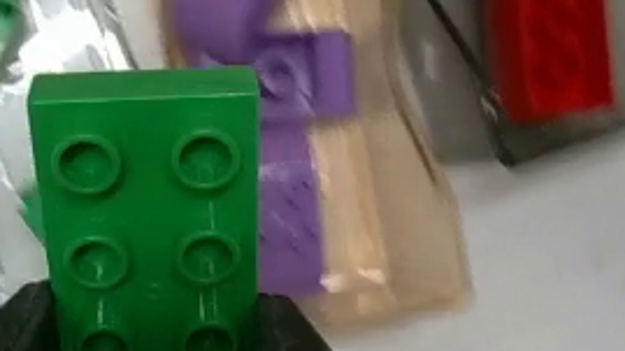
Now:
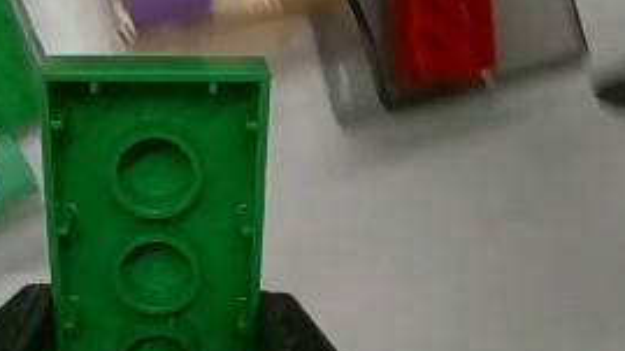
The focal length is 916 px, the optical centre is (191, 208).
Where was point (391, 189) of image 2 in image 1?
[493, 225]
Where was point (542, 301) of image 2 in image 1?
out of view
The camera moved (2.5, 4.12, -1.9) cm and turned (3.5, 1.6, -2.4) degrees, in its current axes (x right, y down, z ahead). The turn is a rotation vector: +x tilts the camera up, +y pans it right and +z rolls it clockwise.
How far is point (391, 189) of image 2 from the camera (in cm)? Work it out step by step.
Match in image 1: (493, 225)
Lens distortion: small
Corrected for the turn = (493, 225) rotated by (-3.5, -1.6, 2.4) degrees = (464, 293)
Disparity in y = 293 - 189 = 104 px
Pixels from centre = 293 - 208 = 85 px
Depth = (focal length · move down - pixels from centre · move ahead) / disparity = (916 · 4.12 - 85 · (-1.9)) / 104 = (3773.92 - (-161.5)) / 104 = 3935.42 / 104 = 37.8 cm
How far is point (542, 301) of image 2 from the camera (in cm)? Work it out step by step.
Match in image 1: out of view, so can't triangulate
Estimated depth ≈ 38.5 cm
